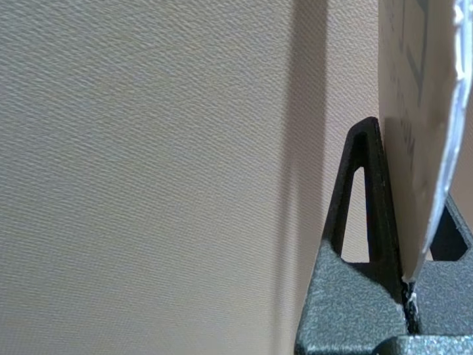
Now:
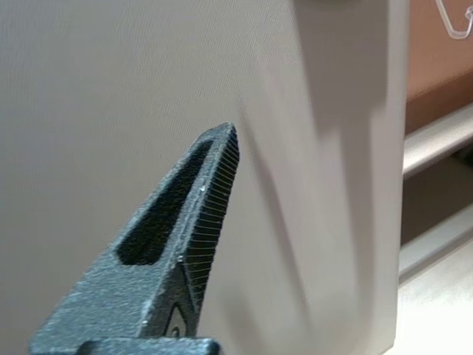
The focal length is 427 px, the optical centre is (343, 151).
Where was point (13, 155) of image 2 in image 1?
[95, 305]
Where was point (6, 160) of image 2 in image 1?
[86, 311]
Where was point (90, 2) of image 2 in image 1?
[232, 135]
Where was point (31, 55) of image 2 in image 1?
[147, 198]
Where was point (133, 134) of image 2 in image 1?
[236, 270]
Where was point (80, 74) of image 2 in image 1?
[196, 214]
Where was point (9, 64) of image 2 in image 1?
[118, 210]
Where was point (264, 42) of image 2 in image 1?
hidden
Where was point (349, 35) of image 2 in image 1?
out of view
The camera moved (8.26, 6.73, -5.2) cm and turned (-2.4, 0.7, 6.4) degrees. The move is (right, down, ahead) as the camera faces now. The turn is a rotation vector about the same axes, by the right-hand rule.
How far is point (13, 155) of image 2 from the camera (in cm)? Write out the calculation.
In image 1: (95, 305)
Lens distortion: too large to triangulate
Estimated depth ~ 23.3 cm
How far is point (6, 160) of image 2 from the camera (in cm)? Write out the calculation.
In image 1: (86, 311)
Lens distortion: small
Without the rotation = (86, 311) rotated by (2.4, -0.7, -6.4) degrees = (101, 319)
Shift in y = 319 - 160 = 159 px
Pixels from centre = 319 - 151 = 168 px
Depth = (focal length * move down - pixels from centre * move ahead) / shift = (427 * 6.73 - 168 * (-5.2)) / 159 = (2873.71 - (-873.6)) / 159 = 3747.31 / 159 = 23.6 cm
